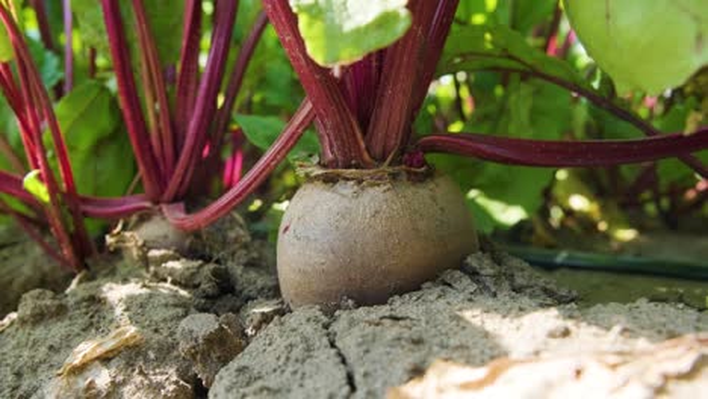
Of the round beet root at 371,239 and the green beet leaf at 96,141, the one nearer the lens is the round beet root.
Side to side, the width of the dirt crumb at 209,343 is about 2.5 centimeters.
Physically, the brown dry leaf at 100,348 is about 3.7 centimeters in length.
Seen from the camera, the dirt crumb at 209,343 lies at a depth of 43.6 centimeters.
